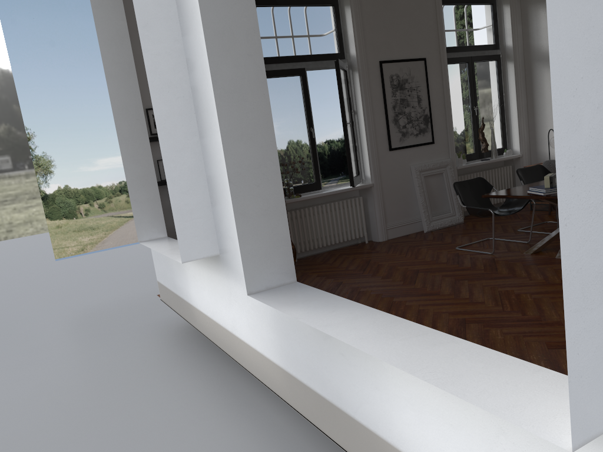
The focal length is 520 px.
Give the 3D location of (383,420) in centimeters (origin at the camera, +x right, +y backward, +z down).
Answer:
(37, -237, 83)

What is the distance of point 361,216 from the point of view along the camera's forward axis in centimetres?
800

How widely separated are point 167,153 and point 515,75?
741 cm

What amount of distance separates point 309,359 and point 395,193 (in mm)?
5460

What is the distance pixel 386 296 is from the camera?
5257 mm

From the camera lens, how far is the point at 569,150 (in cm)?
103

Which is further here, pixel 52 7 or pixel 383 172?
pixel 52 7

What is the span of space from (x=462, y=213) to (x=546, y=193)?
11.6 feet

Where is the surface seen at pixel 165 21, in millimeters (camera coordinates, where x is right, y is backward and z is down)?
(-956, -3663, -1516)

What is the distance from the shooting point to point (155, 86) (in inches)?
145

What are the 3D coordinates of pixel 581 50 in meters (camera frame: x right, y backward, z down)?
(0.55, -1.03, -0.37)

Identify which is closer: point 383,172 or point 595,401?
point 595,401

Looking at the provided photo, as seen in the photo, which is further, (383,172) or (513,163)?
(513,163)

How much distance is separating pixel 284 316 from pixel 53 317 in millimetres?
6036

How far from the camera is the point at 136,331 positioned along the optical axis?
6.65 meters

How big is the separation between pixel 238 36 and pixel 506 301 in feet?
10.9

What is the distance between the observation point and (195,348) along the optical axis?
574 cm

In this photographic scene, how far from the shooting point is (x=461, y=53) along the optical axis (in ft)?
28.8

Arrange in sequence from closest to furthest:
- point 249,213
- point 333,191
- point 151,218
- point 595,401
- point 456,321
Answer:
point 595,401 < point 249,213 < point 456,321 < point 151,218 < point 333,191

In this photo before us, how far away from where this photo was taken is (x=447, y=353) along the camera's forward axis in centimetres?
170

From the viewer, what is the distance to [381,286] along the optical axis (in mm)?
5625

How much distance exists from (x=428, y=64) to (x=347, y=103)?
1.63 meters

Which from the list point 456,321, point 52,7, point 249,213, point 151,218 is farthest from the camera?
point 52,7
